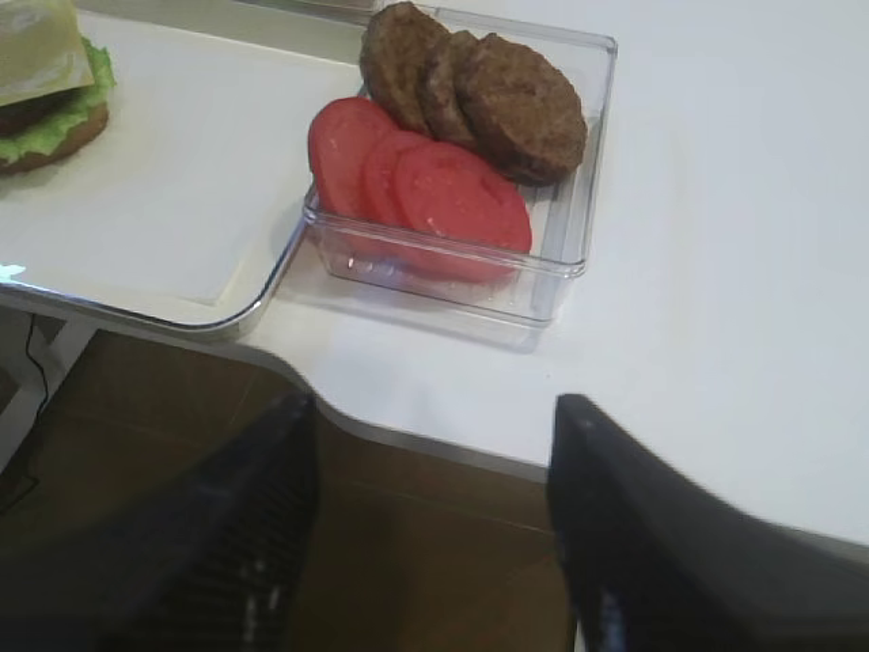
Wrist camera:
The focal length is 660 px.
- The plain brown bun near x=91, y=128, left of the hand or right of it?
- left
- The cheese near x=44, y=57, left of the hand or right of it?
- left
- After going 5.6 in forward, am I still short of the cheese near x=44, y=57? Write 1 for yes and 0 for no.
- 1
